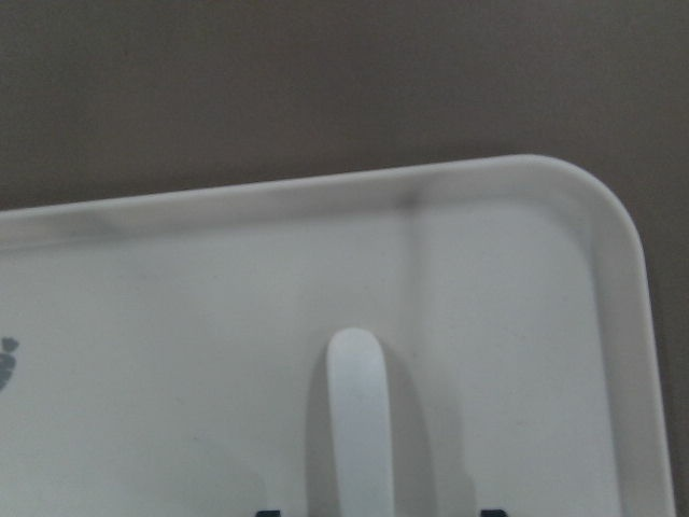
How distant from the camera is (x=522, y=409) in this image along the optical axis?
15.6 centimetres

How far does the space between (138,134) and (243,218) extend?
4.3cm

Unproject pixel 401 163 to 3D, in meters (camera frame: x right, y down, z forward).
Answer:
(0.018, -0.031, 0.158)

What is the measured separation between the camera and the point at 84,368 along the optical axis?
0.154m

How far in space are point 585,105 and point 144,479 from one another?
181 mm

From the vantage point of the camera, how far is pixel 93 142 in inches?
6.18

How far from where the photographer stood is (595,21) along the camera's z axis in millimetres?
160

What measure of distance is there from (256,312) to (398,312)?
0.145 ft

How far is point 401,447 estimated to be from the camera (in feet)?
0.508

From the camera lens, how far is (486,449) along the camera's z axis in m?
0.155

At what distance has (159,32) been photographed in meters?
0.158

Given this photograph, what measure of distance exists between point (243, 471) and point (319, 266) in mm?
67

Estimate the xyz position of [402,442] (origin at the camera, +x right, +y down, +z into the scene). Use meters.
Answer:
(0.018, 0.056, 0.155)

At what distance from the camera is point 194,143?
6.20 inches

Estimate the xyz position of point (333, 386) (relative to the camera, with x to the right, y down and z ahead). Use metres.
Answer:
(-0.004, 0.038, 0.154)

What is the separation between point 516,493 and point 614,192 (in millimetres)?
100

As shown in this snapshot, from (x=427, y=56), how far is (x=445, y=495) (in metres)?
0.138

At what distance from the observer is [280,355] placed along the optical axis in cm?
15.6
